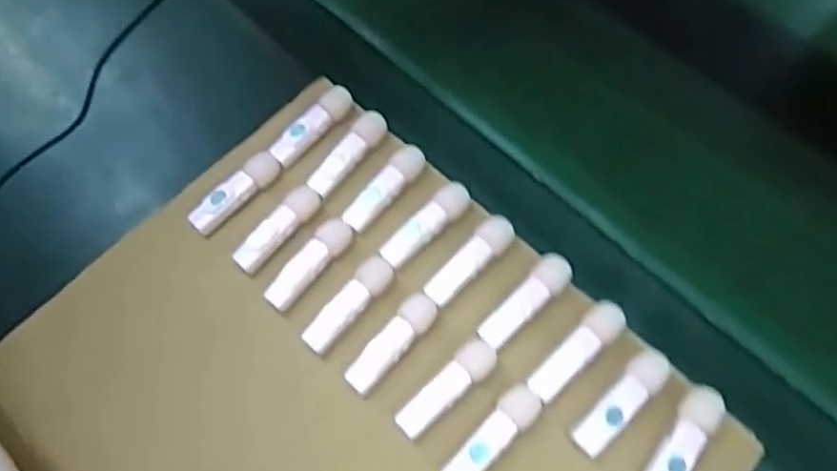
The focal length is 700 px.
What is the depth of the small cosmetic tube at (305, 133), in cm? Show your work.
Endpoints: (275, 159), (348, 91)
Physical size ~ 6.5 cm
Apparent size = sqrt((348 - 275)**2 + (159 - 91)**2) = 100 px
Distance from the camera = focal length * physical size / apparent size = 700 * 6.5 / 100 = 45.5 cm
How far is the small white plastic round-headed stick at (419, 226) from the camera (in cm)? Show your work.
Endpoints: (386, 263), (465, 188)
Physical size ~ 6.5 cm
Apparent size = sqrt((465 - 386)**2 + (263 - 188)**2) = 109 px
Distance from the camera = focal length * physical size / apparent size = 700 * 6.5 / 109 = 41.7 cm
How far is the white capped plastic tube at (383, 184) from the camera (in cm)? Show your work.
Endpoints: (420, 149), (350, 228)
Physical size ~ 6.5 cm
Apparent size = sqrt((420 - 350)**2 + (228 - 149)**2) = 106 px
Distance from the camera = focal length * physical size / apparent size = 700 * 6.5 / 106 = 42.9 cm
